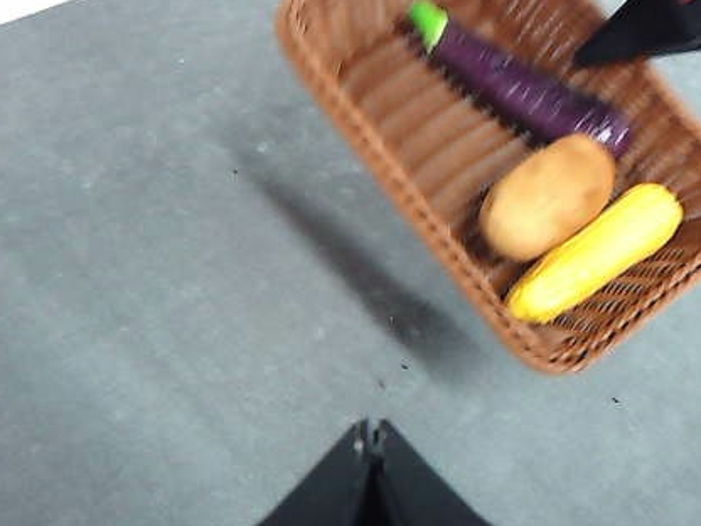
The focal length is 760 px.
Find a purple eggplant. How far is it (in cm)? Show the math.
Pixel: (521, 95)
Opposite edges: (420, 33), (622, 151)
Span in the image = √((622 − 420)² + (151 − 33)²) = 234 px
Real span ≈ 17.2 cm
Distance from the camera = focal length × real span ÷ span in the image = 760 × 17.2 ÷ 234 = 55.9 cm
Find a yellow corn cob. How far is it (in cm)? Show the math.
Pixel: (637, 223)
Opposite edges: (577, 234), (612, 279)
Span in the image = √((612 − 577)² + (279 − 234)²) = 57 px
Real span ≈ 3.7 cm
Distance from the camera = focal length × real span ÷ span in the image = 760 × 3.7 ÷ 57 = 49.3 cm
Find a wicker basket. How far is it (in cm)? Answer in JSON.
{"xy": [432, 147], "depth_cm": 56.9}
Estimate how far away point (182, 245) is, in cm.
62.7
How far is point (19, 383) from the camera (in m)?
0.53
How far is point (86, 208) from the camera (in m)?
0.64
